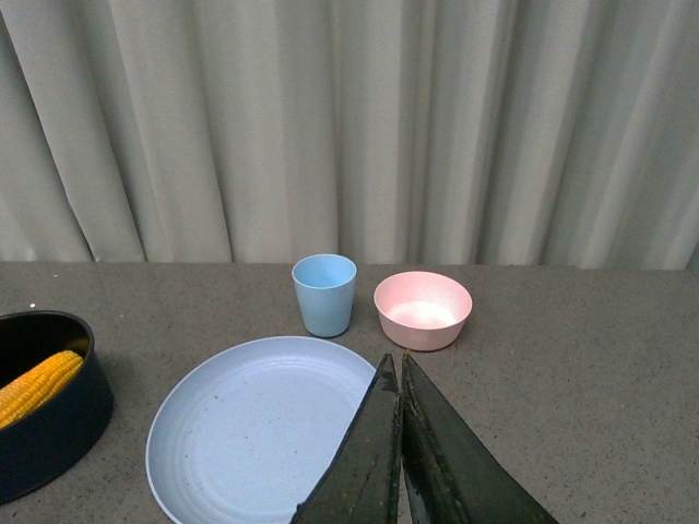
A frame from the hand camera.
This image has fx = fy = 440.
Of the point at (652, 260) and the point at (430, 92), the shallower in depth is the point at (430, 92).
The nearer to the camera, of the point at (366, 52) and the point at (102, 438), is the point at (102, 438).
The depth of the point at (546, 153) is 60.5 cm.
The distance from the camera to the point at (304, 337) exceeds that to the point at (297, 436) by 8.2 cm.
